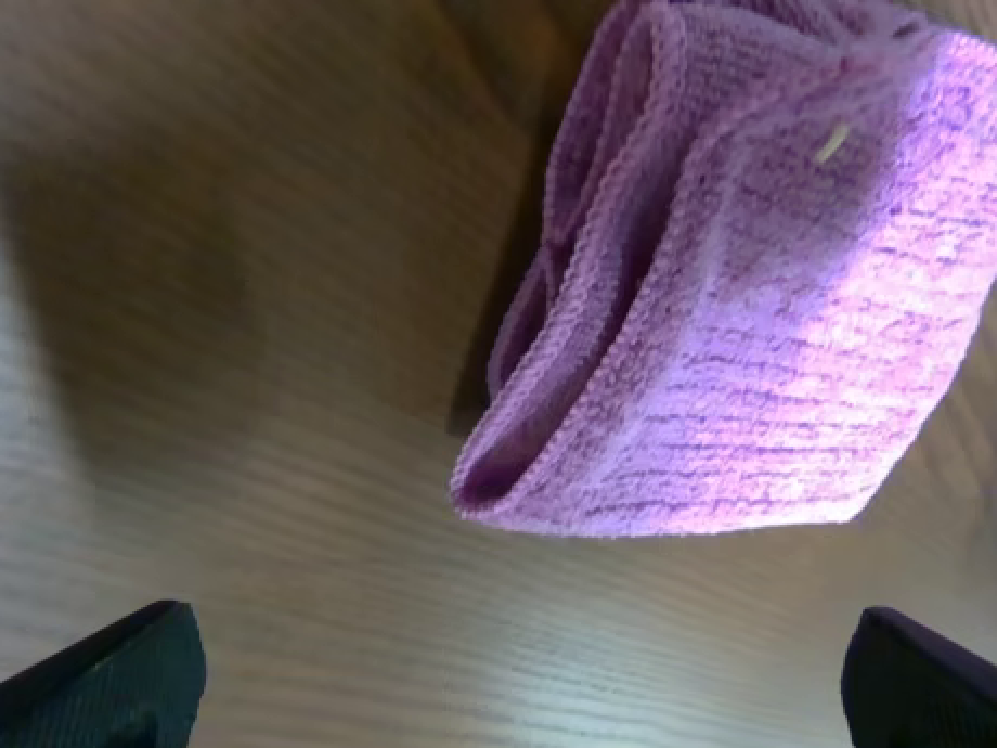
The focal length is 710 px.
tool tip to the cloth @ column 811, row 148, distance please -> 8.7 centimeters
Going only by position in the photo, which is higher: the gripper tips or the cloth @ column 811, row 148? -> the cloth @ column 811, row 148
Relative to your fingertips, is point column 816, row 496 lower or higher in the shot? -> higher
